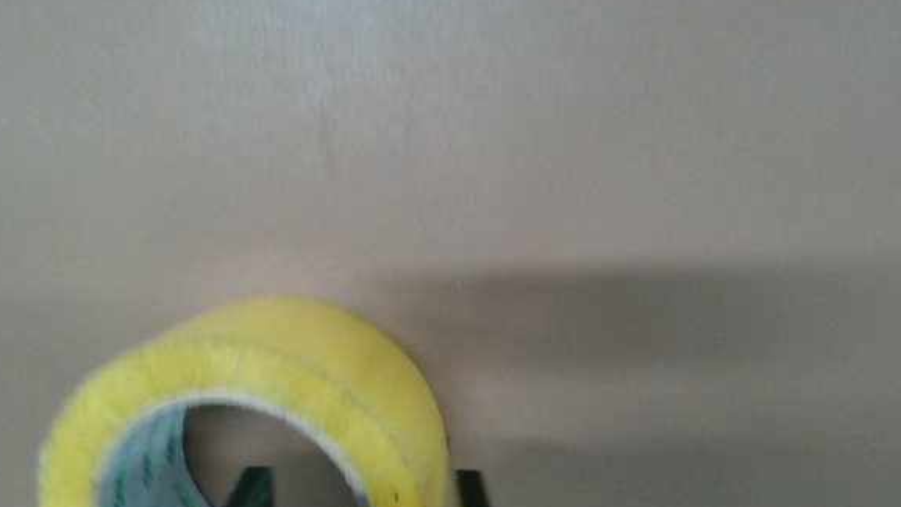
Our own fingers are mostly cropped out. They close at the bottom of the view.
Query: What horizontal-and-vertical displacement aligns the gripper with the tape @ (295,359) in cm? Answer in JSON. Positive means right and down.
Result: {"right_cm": -1.6, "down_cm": -4.3}
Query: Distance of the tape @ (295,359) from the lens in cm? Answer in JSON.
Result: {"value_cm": 14.6}
